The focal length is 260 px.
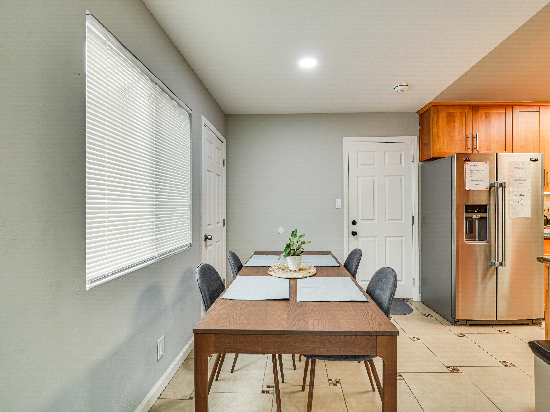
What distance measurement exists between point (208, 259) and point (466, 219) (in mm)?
2767

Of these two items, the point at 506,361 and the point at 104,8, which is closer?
the point at 104,8

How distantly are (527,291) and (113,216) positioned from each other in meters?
3.74

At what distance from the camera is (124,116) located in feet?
4.66

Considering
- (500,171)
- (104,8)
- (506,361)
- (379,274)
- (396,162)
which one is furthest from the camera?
(396,162)

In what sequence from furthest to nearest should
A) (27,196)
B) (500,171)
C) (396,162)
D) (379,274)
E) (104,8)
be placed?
(396,162)
(500,171)
(379,274)
(104,8)
(27,196)

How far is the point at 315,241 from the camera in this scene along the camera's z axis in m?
3.41

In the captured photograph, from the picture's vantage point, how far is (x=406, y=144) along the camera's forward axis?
3327 mm

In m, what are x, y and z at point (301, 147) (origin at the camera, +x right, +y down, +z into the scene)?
(0.36, -0.79, 3.42)

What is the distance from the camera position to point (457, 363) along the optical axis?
1980mm

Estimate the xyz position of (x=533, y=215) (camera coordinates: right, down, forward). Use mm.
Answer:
(2681, 96, 2536)

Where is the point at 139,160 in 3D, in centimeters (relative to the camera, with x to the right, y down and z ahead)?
(-81, -28, 157)

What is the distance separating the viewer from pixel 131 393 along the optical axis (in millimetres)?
1430

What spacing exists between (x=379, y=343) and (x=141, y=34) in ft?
6.74

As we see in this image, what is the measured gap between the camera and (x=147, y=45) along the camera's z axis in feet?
5.28

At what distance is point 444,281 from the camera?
279cm

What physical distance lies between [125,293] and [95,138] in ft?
2.58

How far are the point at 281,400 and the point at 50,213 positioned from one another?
1.64 m

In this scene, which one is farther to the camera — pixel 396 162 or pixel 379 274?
pixel 396 162

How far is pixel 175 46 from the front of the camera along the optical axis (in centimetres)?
199

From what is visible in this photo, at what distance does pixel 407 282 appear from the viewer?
3330mm

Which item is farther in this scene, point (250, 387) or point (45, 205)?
point (250, 387)

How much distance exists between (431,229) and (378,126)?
149 centimetres
